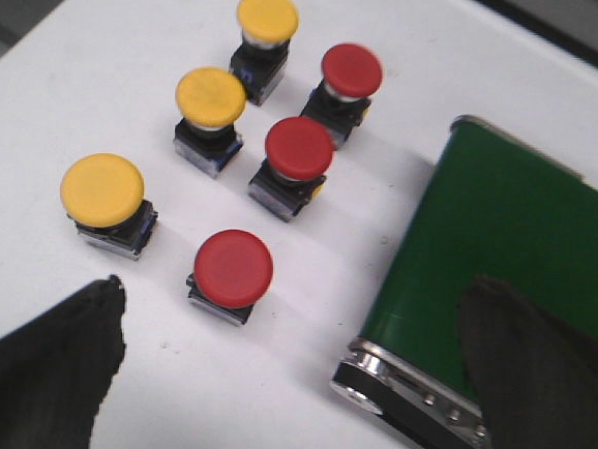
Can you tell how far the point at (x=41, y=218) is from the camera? Approx. 30.6 centimeters
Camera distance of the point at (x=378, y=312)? Approx. 26.0 centimeters
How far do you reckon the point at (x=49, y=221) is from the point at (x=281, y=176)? Approx. 14.6 centimeters
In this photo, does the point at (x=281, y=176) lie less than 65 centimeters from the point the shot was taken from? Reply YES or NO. YES
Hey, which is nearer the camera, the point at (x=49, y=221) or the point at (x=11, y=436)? The point at (x=11, y=436)
